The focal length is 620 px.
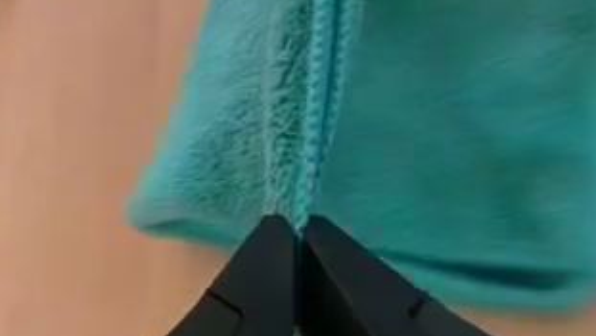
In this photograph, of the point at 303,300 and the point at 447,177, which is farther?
the point at 447,177

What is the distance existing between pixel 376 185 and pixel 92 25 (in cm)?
17.6

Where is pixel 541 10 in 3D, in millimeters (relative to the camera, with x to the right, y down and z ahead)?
(85, -55, 225)

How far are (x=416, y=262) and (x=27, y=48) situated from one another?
0.232 meters

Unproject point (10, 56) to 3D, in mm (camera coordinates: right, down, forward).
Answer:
(-156, -60, 320)

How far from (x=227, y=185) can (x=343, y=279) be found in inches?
3.91

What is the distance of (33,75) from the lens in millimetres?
310

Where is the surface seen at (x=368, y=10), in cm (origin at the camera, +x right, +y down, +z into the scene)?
(2.7, -6.1, 24.3)

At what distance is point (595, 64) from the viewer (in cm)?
21.4

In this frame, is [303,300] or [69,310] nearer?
[303,300]

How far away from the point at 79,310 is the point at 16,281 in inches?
1.56

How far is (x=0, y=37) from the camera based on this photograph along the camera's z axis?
32.8 centimetres

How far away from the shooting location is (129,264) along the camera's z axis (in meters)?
0.254

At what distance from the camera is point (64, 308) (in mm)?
257

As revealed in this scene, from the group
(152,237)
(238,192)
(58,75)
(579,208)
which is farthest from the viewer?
(58,75)

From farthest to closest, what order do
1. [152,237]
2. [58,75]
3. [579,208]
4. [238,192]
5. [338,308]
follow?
[58,75]
[152,237]
[579,208]
[238,192]
[338,308]

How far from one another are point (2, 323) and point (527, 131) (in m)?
0.228

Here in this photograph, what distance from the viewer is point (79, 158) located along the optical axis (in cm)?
28.1

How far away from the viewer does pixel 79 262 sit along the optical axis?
262 millimetres

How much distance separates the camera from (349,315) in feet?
0.240

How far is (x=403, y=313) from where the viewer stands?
74 millimetres

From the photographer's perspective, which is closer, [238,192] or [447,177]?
[238,192]
